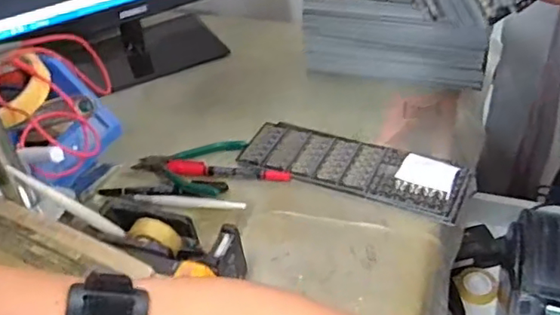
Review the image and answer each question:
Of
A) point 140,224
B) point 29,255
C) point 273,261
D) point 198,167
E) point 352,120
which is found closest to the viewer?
point 29,255

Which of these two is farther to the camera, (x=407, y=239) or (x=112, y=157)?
(x=112, y=157)

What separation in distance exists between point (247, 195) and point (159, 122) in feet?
0.624

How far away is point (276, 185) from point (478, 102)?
0.919ft

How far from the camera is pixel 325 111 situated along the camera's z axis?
2.331 feet

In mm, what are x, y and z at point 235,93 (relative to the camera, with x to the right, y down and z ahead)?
(-59, -84, 738)

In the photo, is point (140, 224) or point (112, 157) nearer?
point (140, 224)

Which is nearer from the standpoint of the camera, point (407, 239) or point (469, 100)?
point (407, 239)

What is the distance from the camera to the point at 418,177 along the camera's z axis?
0.577 meters

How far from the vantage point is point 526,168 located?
119.0cm

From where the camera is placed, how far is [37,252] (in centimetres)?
41.2

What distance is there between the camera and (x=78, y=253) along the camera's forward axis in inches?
16.07

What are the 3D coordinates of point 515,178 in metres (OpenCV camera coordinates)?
(0.508, 0.045, 1.219)

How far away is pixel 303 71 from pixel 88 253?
0.440 m

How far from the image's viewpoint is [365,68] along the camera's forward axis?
0.721m

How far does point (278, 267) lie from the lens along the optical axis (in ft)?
1.711

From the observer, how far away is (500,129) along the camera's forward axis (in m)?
1.220

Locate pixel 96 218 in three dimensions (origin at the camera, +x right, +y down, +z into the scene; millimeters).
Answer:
(-154, 51, 475)

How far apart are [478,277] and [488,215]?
9.8 cm

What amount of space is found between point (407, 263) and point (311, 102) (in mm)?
280

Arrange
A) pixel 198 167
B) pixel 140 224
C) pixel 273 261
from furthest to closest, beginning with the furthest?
pixel 198 167 > pixel 273 261 > pixel 140 224

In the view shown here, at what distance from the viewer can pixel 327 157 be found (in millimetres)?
615

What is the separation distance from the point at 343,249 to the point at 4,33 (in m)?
0.508
